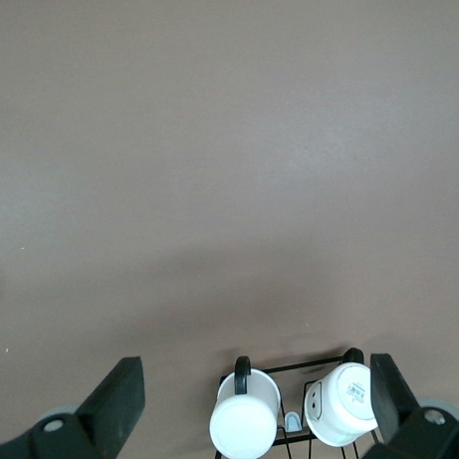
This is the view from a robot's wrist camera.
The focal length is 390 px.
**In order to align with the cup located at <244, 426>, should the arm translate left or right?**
left

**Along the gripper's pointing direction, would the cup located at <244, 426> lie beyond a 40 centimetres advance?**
Nope.

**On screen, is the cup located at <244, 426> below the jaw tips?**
Yep.

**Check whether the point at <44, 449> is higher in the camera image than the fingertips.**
Nope.

